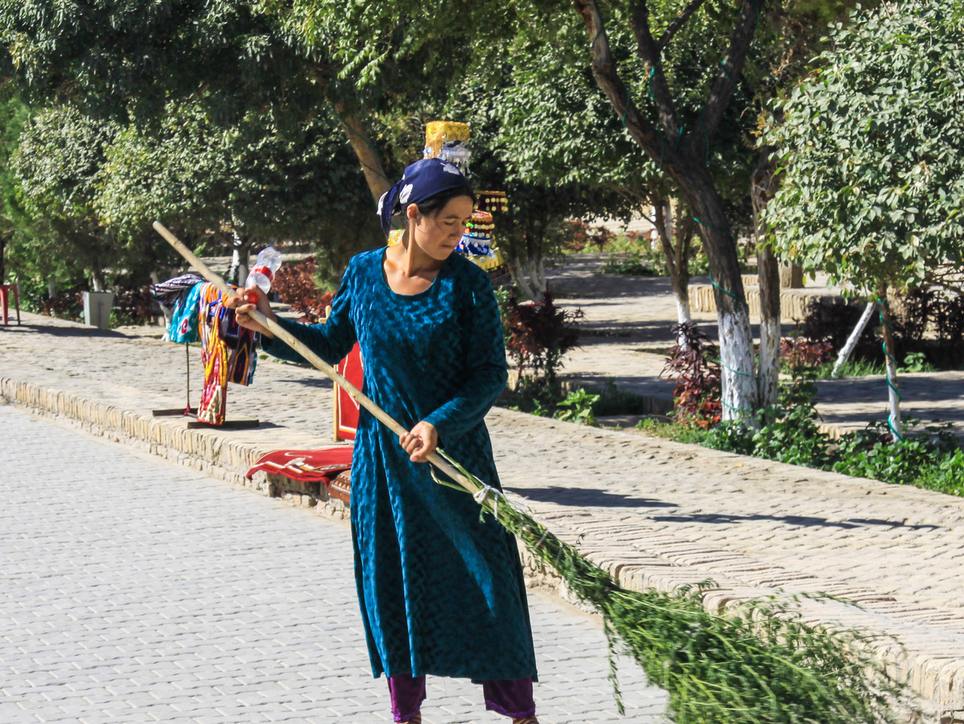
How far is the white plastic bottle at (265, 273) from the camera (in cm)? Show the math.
Edges: (272, 245), (253, 287)
Real span ≈ 19.6 cm
Apparent span = √((272 − 253)² + (287 − 245)²) = 46 px
Focal length ≈ 1480 px
Distance from the camera = focal length × real span / apparent span = 1480 × 19.6 / 46 = 630.6 cm
